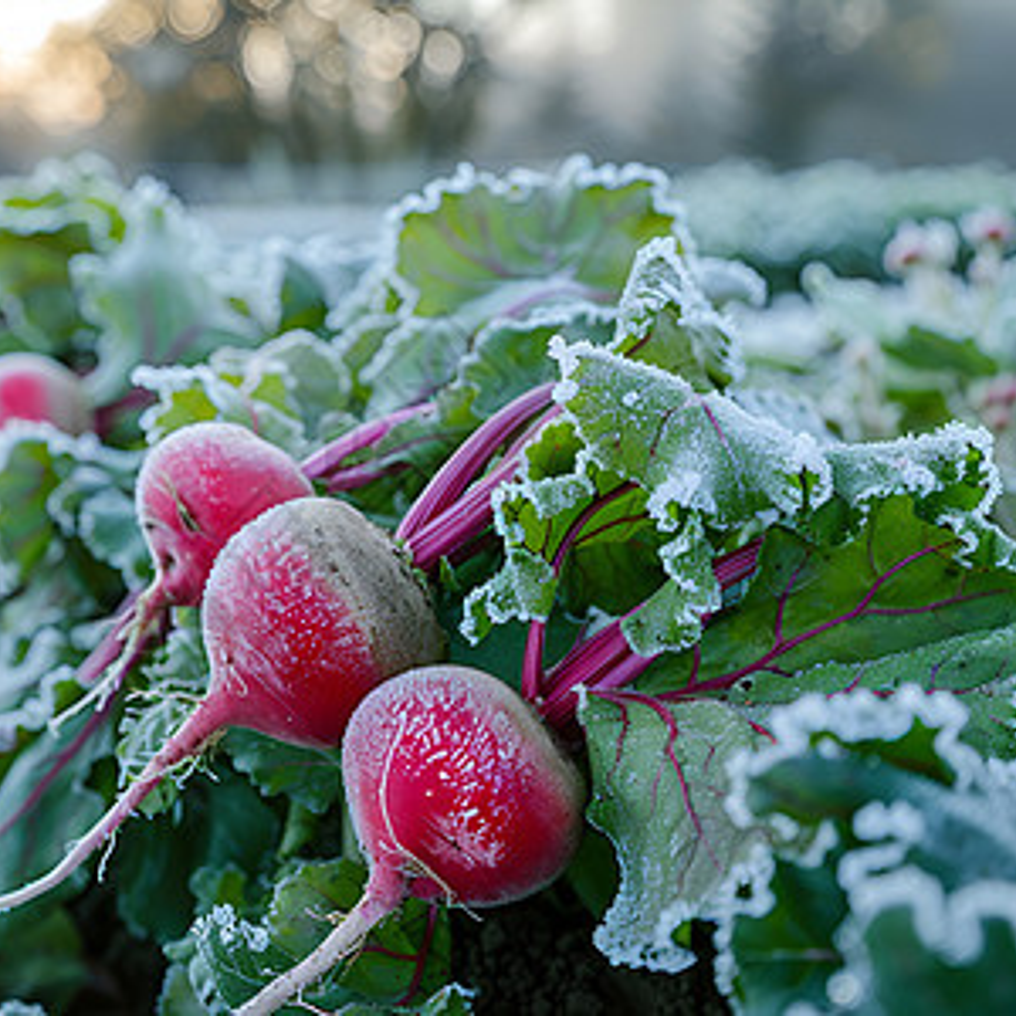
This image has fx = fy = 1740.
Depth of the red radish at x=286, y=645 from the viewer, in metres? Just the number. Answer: 0.283
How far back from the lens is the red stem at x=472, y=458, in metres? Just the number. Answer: 0.306
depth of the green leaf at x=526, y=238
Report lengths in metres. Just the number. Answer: 0.353
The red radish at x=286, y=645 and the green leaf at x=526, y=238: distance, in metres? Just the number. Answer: 0.114
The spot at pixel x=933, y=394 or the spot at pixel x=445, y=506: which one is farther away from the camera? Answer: spot at pixel x=933, y=394
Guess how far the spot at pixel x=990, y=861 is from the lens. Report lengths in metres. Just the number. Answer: 0.213
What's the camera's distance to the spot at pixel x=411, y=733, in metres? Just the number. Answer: 0.271
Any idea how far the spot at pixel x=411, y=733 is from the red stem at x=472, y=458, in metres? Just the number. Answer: 0.058
